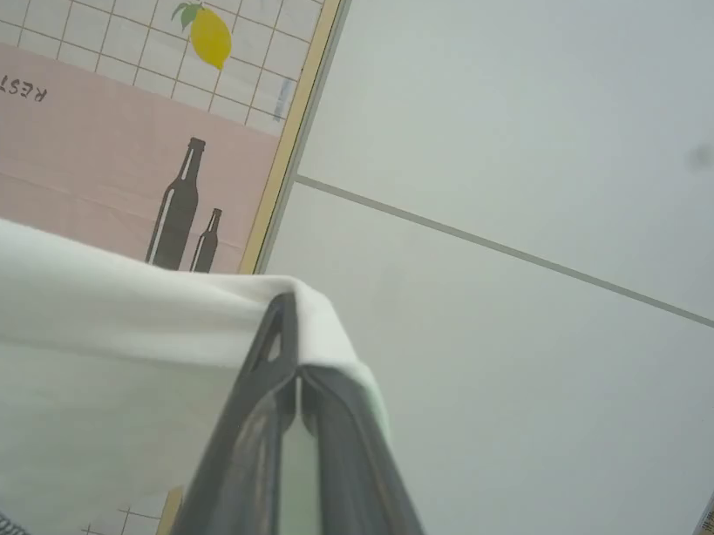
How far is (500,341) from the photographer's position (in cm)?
89.5

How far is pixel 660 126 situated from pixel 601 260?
279 millimetres

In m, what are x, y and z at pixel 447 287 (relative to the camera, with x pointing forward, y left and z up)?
(0.846, -0.167, -0.037)

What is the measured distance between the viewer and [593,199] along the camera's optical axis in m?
0.896

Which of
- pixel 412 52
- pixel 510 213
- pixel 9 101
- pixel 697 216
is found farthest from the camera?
pixel 697 216

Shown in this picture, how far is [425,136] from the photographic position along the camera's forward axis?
2.582ft

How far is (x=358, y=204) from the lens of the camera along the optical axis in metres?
0.776

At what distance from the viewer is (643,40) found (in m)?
0.874

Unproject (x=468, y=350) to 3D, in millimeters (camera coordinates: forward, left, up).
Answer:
(880, -213, -162)

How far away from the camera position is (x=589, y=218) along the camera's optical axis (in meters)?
0.901

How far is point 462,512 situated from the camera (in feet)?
3.069

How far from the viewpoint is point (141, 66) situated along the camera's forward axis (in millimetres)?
498

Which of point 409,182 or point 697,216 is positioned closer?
point 409,182

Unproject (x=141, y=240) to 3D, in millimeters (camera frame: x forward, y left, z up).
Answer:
(537, 287, 36)

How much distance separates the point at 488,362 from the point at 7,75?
0.921m

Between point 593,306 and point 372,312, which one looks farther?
point 593,306

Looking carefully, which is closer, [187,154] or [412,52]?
[187,154]

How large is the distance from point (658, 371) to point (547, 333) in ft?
0.949

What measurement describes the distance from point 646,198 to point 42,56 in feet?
3.493

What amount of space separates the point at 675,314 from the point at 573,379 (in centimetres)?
26.0

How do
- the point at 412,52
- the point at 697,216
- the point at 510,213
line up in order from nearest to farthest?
the point at 412,52 < the point at 510,213 < the point at 697,216

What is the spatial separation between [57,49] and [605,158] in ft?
3.076

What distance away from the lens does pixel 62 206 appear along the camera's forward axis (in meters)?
0.502
